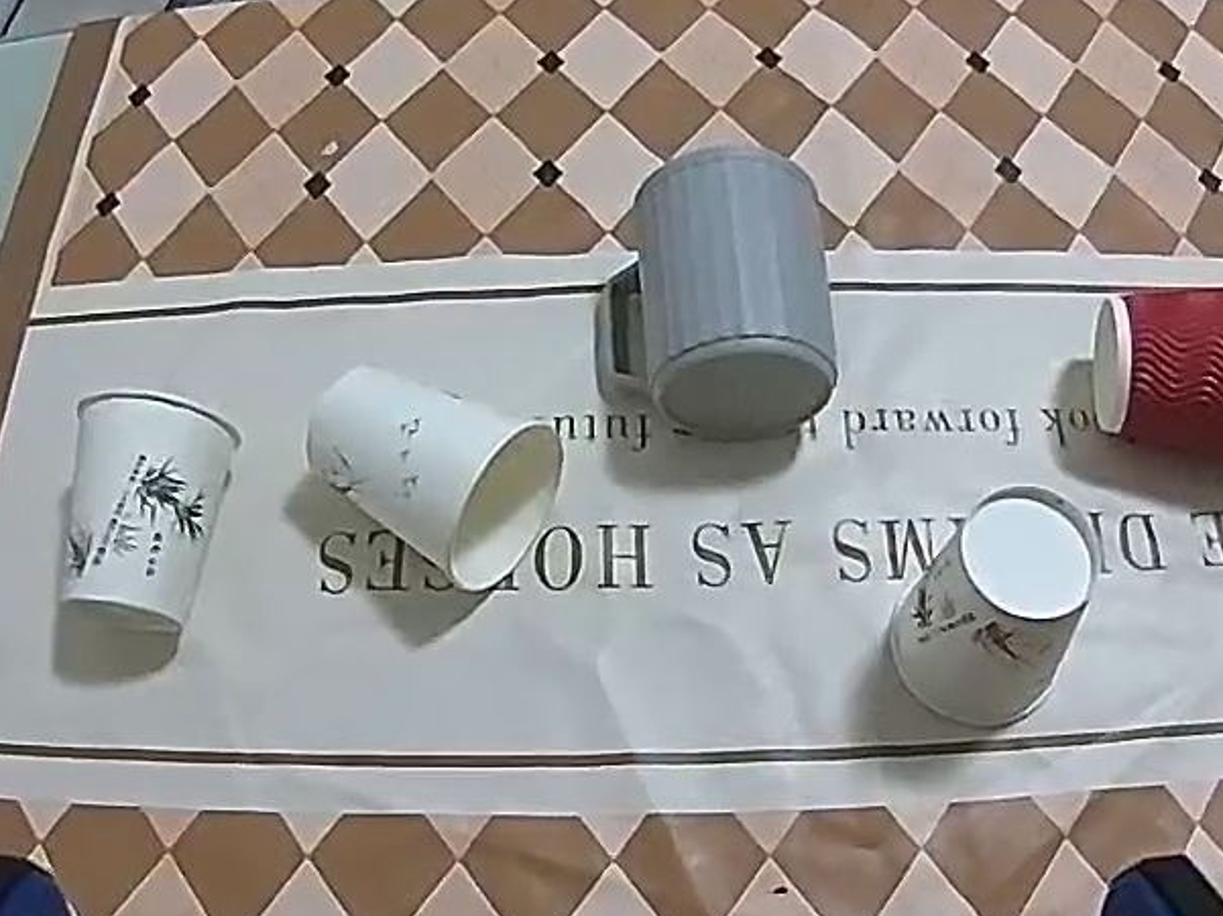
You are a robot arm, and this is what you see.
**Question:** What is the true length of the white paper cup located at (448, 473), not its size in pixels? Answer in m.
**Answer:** 0.11 metres.

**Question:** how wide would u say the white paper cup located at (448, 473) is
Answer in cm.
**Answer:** Roughly 6 centimetres.

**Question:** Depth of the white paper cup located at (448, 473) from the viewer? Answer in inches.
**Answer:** Maybe 19 inches.

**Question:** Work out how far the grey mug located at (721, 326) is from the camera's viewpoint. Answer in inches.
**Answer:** Depth: 19 inches.

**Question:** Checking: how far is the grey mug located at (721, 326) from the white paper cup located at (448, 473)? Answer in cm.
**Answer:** About 12 centimetres apart.

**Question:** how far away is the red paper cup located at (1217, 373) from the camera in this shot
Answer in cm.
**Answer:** Its depth is about 48 centimetres.

